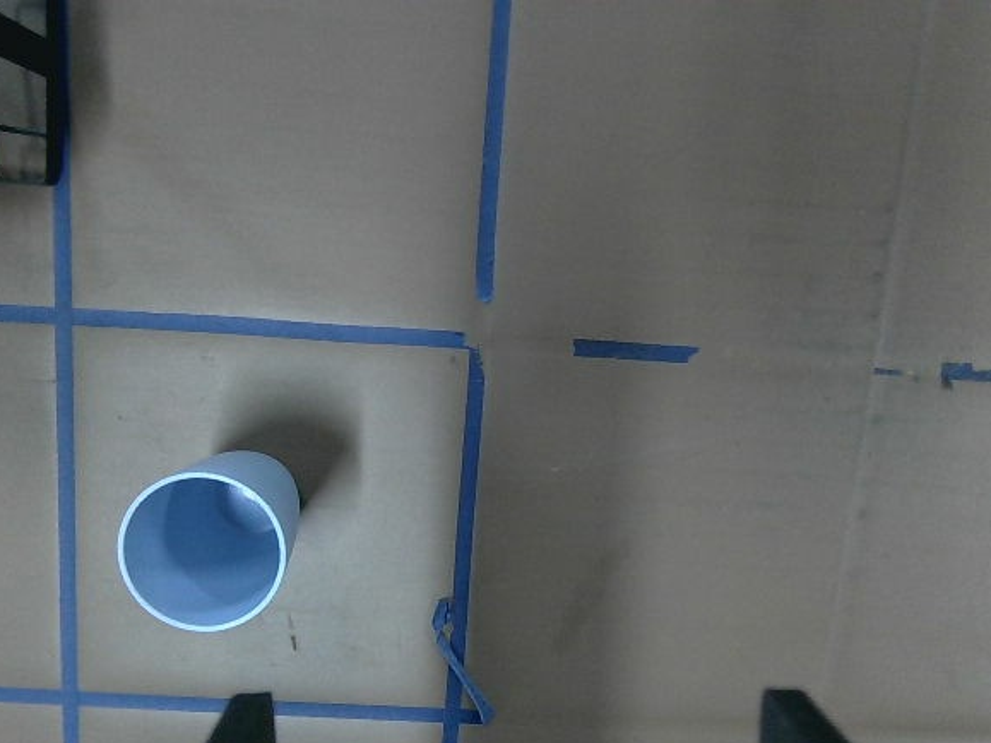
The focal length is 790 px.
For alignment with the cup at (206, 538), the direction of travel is left.
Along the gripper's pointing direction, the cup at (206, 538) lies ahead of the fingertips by 289 mm.
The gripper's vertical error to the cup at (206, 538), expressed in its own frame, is 44 mm down.
